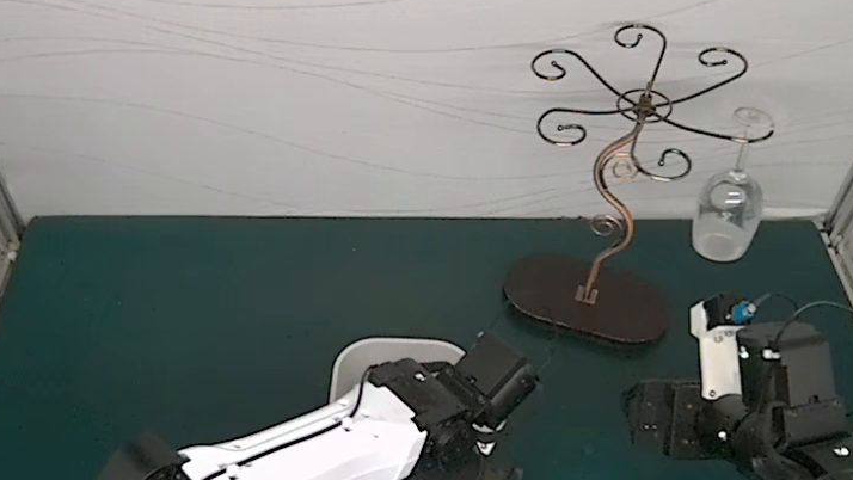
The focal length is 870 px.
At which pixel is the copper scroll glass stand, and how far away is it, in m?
(556, 293), 1.136 m
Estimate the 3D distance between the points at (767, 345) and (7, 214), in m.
0.998
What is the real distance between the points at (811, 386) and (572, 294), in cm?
50.0
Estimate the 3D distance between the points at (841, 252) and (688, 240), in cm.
42.8
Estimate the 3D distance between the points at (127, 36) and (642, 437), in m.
0.736
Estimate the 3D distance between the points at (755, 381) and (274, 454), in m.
0.374
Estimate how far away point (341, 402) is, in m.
0.609
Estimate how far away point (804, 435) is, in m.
0.648
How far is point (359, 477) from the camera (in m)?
0.600
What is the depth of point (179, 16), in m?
1.021
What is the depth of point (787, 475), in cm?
61.5
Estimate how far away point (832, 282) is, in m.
1.194
